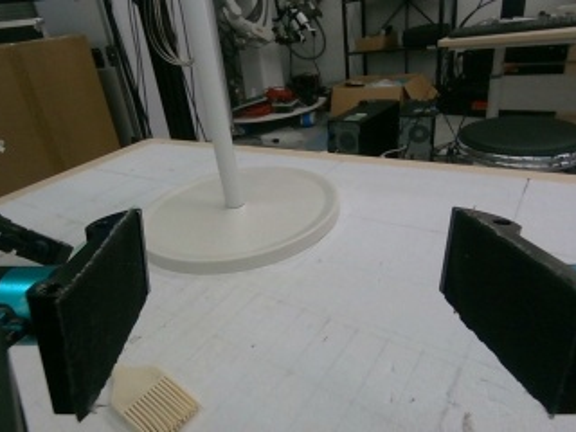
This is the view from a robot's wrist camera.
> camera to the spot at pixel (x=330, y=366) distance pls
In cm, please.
About 22.4 centimetres
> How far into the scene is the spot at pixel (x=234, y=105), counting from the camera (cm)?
About 329.1 centimetres
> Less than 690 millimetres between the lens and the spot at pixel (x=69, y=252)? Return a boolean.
True
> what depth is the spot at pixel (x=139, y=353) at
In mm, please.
About 246 millimetres
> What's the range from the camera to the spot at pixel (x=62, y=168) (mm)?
About 1956 millimetres
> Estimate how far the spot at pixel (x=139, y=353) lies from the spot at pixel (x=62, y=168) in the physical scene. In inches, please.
About 81.0 inches
